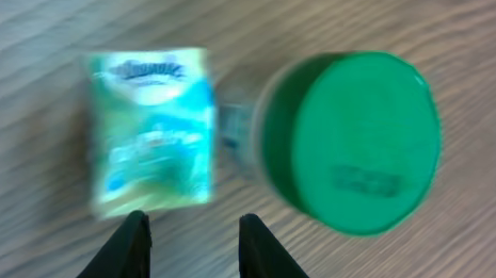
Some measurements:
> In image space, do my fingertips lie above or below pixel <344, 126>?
The fingertips appear below pixel <344, 126> in the image.
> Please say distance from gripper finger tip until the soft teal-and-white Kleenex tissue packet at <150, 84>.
The fingertips are 6.9 cm from the soft teal-and-white Kleenex tissue packet at <150, 84>.
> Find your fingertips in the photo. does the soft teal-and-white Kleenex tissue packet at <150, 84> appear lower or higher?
The soft teal-and-white Kleenex tissue packet at <150, 84> is higher in the photo.
